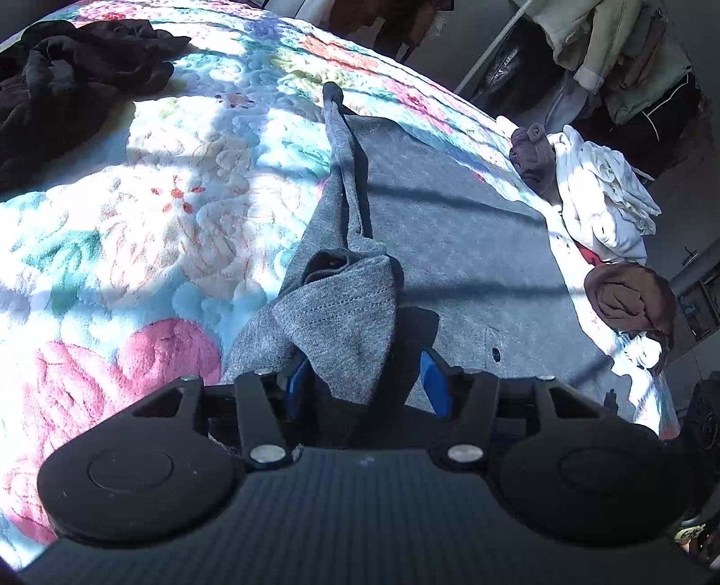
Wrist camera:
* **z offset point [147, 57] from the flowered quilt seen at [135, 203]:** 46mm
* **camera range to point [578, 480]:** 45mm
* **true distance the flowered quilt seen at [135, 203] to point [384, 290]:** 164mm
* **depth of point [407, 368]:** 202mm
* **true distance point [407, 368] to point [147, 57]:** 358mm
